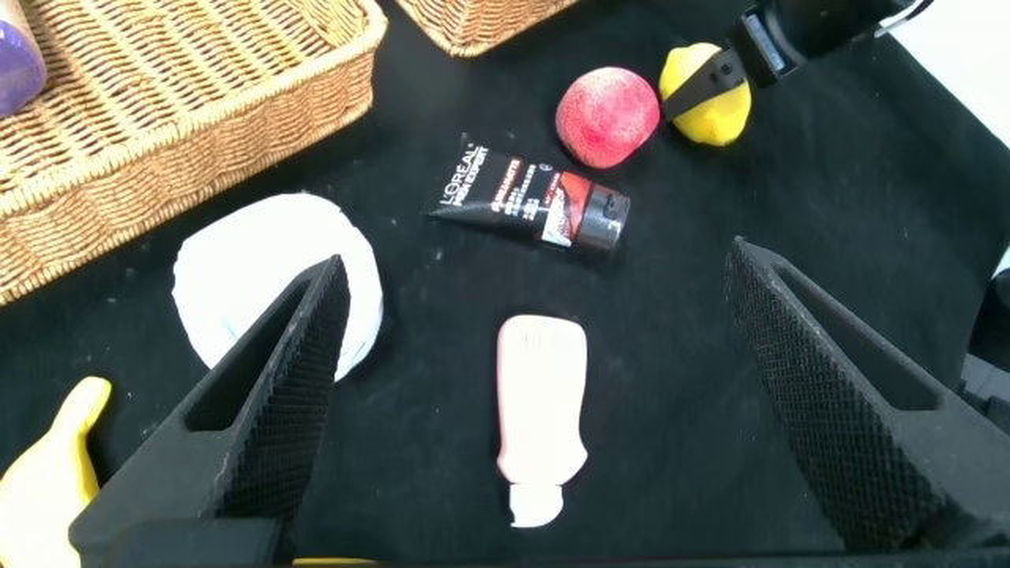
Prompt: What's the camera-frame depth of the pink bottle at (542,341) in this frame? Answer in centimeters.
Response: Around 30 centimeters.

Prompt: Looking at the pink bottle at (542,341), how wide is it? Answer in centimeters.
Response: Close to 5 centimeters.

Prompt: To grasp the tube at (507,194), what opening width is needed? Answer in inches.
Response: Around 2 inches across.

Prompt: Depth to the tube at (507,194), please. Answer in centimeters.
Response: Around 33 centimeters.

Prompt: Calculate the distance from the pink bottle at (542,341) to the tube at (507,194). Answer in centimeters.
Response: Estimated: 10 centimeters.

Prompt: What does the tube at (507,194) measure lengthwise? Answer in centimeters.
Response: Around 12 centimeters, longest side.

